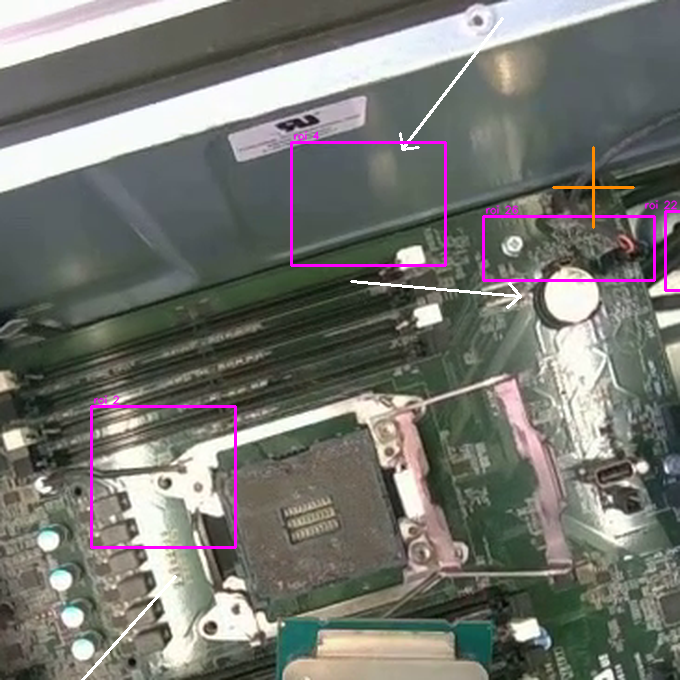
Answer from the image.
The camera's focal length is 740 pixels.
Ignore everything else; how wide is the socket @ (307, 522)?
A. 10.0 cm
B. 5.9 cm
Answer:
B.
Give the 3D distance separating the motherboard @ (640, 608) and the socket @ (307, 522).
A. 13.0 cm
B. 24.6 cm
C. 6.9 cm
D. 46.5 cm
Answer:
A.
